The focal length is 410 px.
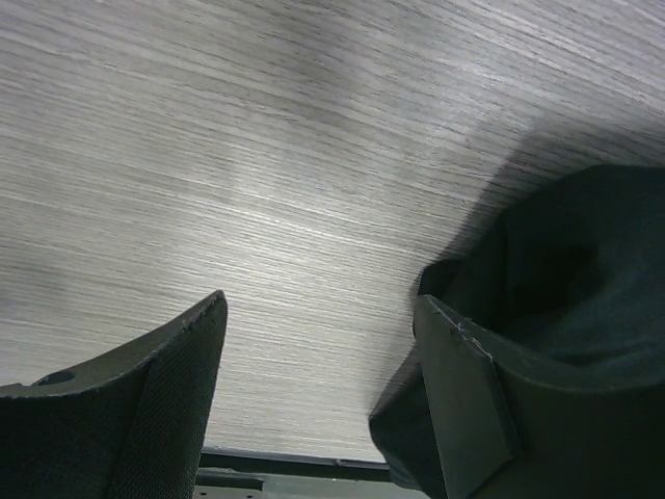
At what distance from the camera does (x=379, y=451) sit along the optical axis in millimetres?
325

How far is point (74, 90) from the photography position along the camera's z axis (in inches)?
5.68

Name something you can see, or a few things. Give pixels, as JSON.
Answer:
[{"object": "black t-shirt", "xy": [582, 260]}]

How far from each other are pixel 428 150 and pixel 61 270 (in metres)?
0.180

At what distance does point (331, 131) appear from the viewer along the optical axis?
161 millimetres

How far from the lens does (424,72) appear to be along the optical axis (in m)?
0.149

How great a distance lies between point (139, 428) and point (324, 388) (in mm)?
206

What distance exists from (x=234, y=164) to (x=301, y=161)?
28 millimetres

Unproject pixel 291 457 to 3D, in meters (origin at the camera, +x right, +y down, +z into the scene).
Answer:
(-0.036, 0.177, 0.349)

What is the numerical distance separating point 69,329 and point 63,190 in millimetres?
92

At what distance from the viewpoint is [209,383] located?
0.126 metres

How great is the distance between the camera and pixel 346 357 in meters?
0.254

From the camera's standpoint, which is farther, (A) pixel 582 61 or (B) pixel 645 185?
(B) pixel 645 185

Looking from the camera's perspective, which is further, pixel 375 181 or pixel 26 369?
pixel 26 369

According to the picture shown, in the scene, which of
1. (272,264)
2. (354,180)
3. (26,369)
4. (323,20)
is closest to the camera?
(323,20)

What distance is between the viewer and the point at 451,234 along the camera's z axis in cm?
19.8

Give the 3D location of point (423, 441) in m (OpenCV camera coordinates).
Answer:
(0.068, 0.142, 0.305)

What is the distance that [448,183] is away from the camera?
7.08 inches
